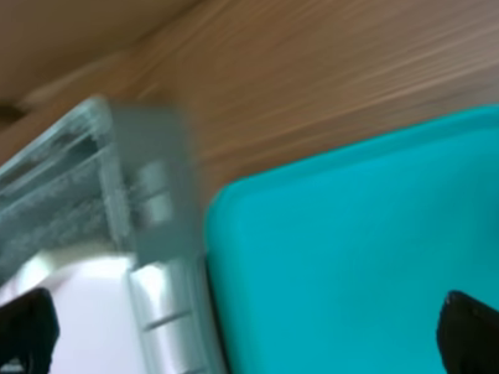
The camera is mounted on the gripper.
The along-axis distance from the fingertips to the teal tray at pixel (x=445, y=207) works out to 17.6 centimetres.
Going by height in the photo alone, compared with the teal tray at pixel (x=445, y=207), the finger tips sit lower.
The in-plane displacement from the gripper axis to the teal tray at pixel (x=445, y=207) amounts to 14.1 centimetres to the right and 7.5 centimetres down.
